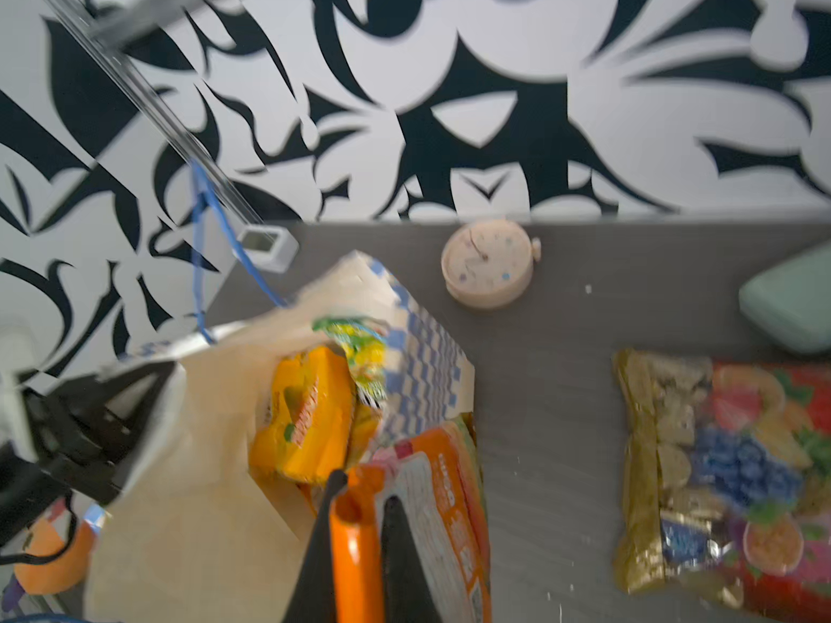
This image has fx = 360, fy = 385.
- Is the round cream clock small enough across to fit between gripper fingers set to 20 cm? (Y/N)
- Y.
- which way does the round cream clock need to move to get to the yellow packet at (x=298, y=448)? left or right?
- Left.
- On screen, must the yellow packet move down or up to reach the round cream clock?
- Up.
